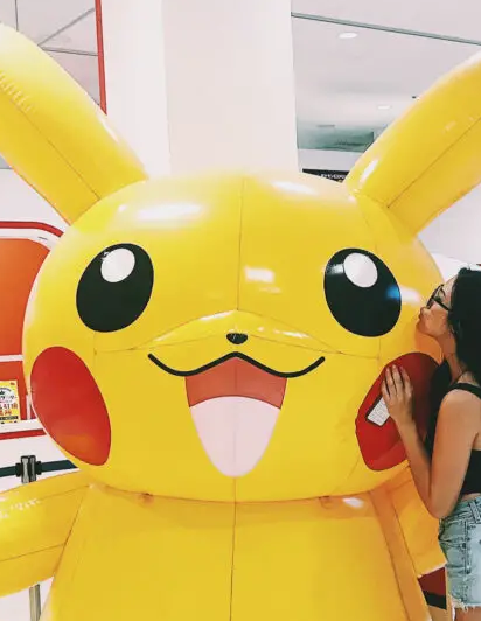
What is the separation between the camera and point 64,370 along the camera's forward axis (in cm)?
243

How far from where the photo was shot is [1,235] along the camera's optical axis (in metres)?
7.37

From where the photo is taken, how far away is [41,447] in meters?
6.27

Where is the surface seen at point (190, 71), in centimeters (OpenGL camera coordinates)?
(-16, 79, -359)

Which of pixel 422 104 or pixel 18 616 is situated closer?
pixel 422 104

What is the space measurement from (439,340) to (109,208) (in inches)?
33.1

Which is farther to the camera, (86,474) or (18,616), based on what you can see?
(18,616)

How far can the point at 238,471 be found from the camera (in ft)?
7.60

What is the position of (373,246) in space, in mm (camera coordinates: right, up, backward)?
(307, 146, -2461)

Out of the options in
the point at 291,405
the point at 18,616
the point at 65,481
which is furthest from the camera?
the point at 18,616

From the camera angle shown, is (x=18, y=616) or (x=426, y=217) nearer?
(x=426, y=217)

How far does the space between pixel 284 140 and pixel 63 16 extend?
313 cm

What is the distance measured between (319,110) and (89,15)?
3.89 metres

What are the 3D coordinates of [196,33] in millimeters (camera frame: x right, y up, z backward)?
(-144, 919, -3618)

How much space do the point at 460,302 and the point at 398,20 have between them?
5160 millimetres

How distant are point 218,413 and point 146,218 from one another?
49 centimetres

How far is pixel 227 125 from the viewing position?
3.65m

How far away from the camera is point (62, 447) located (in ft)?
8.32

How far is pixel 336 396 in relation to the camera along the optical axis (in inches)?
91.8

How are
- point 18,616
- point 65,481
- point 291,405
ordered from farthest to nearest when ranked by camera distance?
point 18,616, point 65,481, point 291,405

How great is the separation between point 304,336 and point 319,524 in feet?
1.58

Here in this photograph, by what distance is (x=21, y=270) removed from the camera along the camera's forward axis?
7459 mm

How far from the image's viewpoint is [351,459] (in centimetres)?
240
